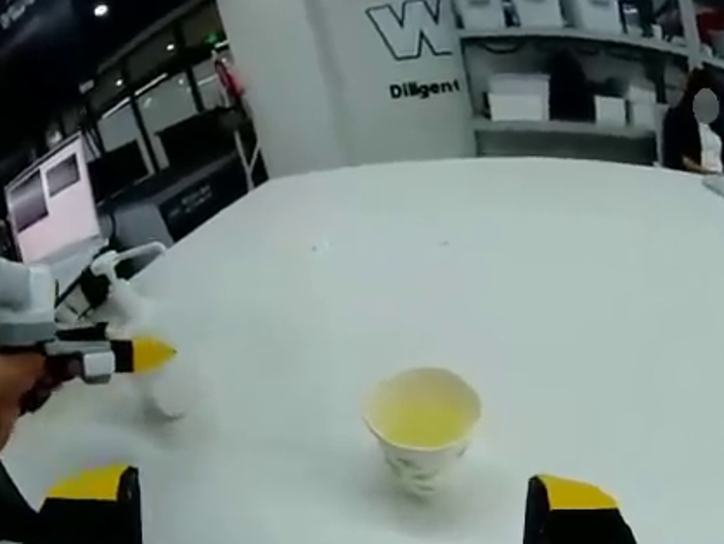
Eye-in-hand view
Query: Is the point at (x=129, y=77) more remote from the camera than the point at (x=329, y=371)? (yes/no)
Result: yes
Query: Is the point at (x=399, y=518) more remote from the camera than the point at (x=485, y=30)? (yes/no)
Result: no
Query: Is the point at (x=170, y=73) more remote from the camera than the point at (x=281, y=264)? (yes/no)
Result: yes
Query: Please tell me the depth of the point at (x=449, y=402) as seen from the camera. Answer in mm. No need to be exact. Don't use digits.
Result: two hundred thirty-six millimetres
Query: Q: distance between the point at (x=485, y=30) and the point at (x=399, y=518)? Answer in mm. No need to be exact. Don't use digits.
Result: two thousand two hundred fifty-five millimetres
